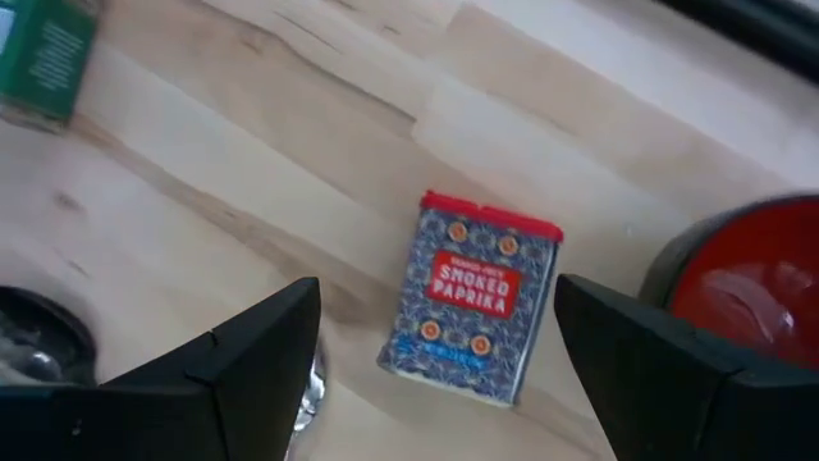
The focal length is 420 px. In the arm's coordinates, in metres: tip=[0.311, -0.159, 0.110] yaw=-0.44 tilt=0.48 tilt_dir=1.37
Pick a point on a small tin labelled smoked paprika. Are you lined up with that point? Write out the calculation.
Small tin labelled smoked paprika: at (472, 305)
Where the gripper would land: (451, 287)
Error right in the picture: about 0.009 m
Error up in the picture: about -0.008 m
Picture right, in the arm's axes = (cos(yaw), sin(yaw)) = (cos(-0.44), sin(-0.44)) = (0.905, -0.426)
Picture up, in the arm's axes = (-sin(yaw), cos(yaw)) = (0.426, 0.905)
Move = error right * picture right + error up * picture up = 0.009 * (0.905, -0.426) + (-0.008) * (0.426, 0.905) = (0.005, -0.011) m
Target = tip + move = (0.311, -0.159) + (0.005, -0.011) = (0.316, -0.170) m
Length of the move = sqrt(0.005^2 + (-0.011)^2) = 0.012 m
Lined up (within 0.02 m)? 0.012 < 0.02, so yes
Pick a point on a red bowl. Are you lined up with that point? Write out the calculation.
Red bowl: at (749, 274)
Where the gripper would land: (451, 287)
Error right in the picture: about 0.135 m
Error up in the picture: about 0.006 m
Picture right, in the arm's axes = (cos(yaw), sin(yaw)) = (cos(-0.44), sin(-0.44)) = (0.905, -0.426)
Picture up, in the arm's axes = (-sin(yaw), cos(yaw)) = (0.426, 0.905)
Move = error right * picture right + error up * picture up = 0.135 * (0.905, -0.426) + 0.006 * (0.426, 0.905) = (0.125, -0.052) m
Target = tip + move = (0.311, -0.159) + (0.125, -0.052) = (0.436, -0.211) m
Length of the move = sqrt(0.125^2 + (-0.052)^2) = 0.135 m
Lined up (within 0.02 m)? 0.135 >= 0.02, so no
